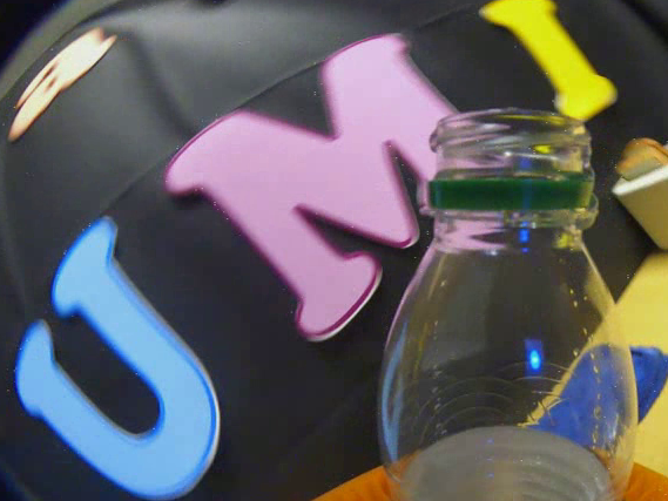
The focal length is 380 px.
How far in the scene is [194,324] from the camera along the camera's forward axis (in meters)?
0.390

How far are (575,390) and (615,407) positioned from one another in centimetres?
1.1

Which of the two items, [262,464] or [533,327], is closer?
[533,327]

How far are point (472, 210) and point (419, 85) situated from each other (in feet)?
1.462

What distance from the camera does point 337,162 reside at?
1.373ft

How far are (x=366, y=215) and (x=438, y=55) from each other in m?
0.278

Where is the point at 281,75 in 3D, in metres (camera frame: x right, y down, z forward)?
(-0.092, -0.244, 0.437)

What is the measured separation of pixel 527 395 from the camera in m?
0.057

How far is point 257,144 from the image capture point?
0.419 metres

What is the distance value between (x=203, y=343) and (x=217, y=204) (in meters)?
0.162

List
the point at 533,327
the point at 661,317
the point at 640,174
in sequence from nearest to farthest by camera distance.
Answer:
the point at 533,327
the point at 661,317
the point at 640,174

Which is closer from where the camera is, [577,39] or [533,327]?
[533,327]

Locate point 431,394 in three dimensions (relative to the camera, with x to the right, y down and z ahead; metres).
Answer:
(0.017, 0.032, 0.067)

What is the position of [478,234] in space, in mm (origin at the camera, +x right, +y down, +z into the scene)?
(26, -4, 67)

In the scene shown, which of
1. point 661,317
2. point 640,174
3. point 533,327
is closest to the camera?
point 533,327

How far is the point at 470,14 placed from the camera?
1.521ft

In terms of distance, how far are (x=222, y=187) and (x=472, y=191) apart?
0.385m

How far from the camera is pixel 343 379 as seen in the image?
1.281ft

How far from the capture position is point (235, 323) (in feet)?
1.285

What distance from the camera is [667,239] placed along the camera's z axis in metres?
0.413

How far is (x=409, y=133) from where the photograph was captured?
428mm

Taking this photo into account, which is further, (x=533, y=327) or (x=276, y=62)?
(x=276, y=62)

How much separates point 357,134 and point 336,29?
0.201 meters
